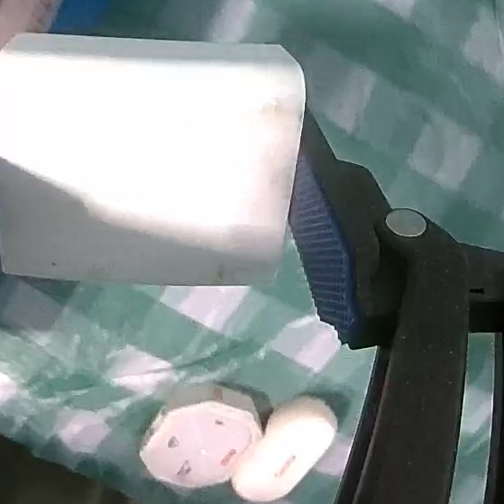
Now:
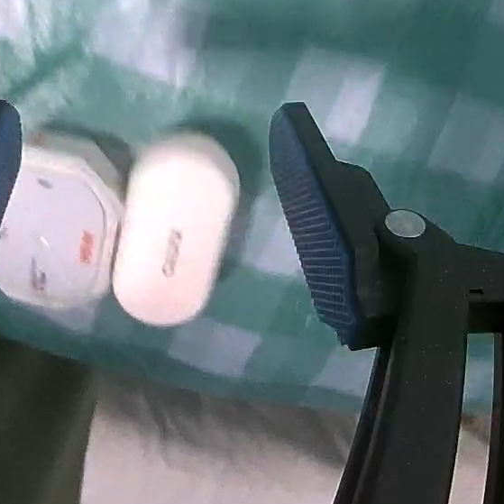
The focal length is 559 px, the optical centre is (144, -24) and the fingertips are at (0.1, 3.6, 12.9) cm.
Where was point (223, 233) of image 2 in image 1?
[319, 456]
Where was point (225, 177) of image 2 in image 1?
[329, 425]
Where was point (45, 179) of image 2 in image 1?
[221, 421]
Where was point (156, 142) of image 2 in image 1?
[290, 401]
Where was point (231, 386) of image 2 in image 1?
out of view
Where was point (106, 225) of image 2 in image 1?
[248, 447]
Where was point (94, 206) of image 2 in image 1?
[245, 436]
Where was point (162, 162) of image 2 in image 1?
[291, 413]
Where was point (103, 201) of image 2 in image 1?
[252, 435]
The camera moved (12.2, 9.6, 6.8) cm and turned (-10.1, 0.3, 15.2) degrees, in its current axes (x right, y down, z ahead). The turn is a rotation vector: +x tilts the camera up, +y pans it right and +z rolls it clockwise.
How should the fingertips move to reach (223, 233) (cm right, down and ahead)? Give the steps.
Match in image 1: (319, 456)
Lens distortion: too large to triangulate
Depth ≈ 17.0 cm
Right of the camera ≈ 2.6 cm
Down from the camera ≈ 8.5 cm
From the fingertips = (right, down, depth) − fingertips = (2.6, 8.5, 17.0) − (0.1, 3.6, 12.9) = (2.5, 4.9, 4.1) cm
Would closing now pinch that exact spot? no
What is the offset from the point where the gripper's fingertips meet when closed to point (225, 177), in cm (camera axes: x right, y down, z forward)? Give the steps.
Match in image 1: (329, 425)
Lens distortion: too large to triangulate
Depth ≈ 16.9 cm
Right of the camera ≈ 2.6 cm
Down from the camera ≈ 6.4 cm
From the fingertips = (right, down, depth) − fingertips = (2.6, 6.4, 16.9) − (0.1, 3.6, 12.9) = (2.5, 2.8, 4.0) cm
Would closing now pinch that exact spot? no
